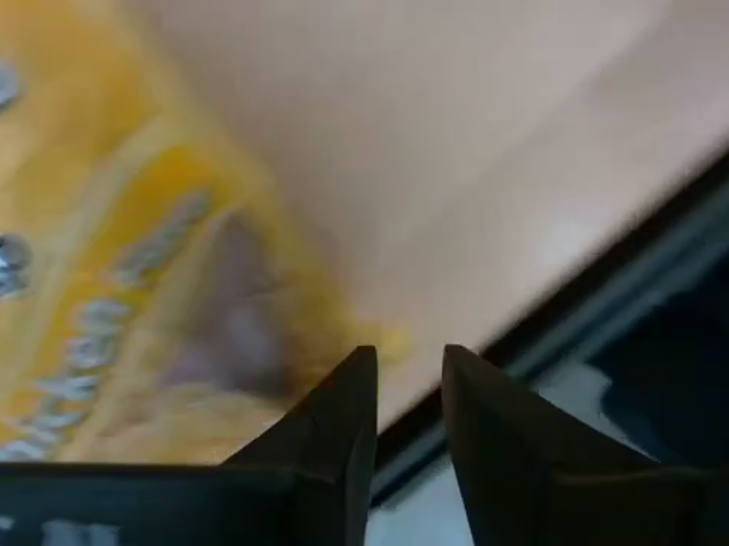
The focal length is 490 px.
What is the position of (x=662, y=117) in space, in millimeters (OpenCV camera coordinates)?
(83, -43, 137)

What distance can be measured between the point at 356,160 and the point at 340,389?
61 mm

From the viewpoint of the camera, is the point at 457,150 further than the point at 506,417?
Yes

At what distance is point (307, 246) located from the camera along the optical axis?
0.126 m

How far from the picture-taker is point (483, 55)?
116mm

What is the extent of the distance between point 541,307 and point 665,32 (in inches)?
3.17

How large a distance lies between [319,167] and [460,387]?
62mm

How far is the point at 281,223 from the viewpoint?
121 millimetres

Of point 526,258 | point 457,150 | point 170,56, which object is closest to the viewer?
point 170,56

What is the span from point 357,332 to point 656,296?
9.1 cm

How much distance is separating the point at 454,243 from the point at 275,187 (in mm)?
52

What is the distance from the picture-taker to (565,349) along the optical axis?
153mm

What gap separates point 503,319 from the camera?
155 millimetres

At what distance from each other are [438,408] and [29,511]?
0.133 meters

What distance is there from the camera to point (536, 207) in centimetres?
13.9

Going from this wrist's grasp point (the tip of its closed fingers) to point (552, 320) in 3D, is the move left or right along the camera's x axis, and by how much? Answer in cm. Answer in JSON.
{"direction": "right", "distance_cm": 4.8}

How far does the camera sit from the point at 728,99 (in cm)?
14.0

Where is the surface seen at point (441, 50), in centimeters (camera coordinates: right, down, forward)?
(1.8, -5.1, 11.3)

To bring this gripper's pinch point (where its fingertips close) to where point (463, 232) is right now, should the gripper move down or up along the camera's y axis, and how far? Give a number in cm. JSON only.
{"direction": "up", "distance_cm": 3.1}

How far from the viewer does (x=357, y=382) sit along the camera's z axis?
0.084 meters

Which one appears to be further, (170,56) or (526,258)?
(526,258)

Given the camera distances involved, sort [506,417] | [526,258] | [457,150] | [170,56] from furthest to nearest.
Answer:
[526,258] > [457,150] > [170,56] > [506,417]

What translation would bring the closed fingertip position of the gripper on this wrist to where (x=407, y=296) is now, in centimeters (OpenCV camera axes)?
(0.3, -1.3, 3.2)

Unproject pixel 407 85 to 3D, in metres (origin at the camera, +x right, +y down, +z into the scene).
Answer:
(0.010, -0.044, 0.115)

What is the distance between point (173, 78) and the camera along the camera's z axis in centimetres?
10.2

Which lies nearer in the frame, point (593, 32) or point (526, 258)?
point (593, 32)

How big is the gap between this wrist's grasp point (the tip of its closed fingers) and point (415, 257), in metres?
0.037
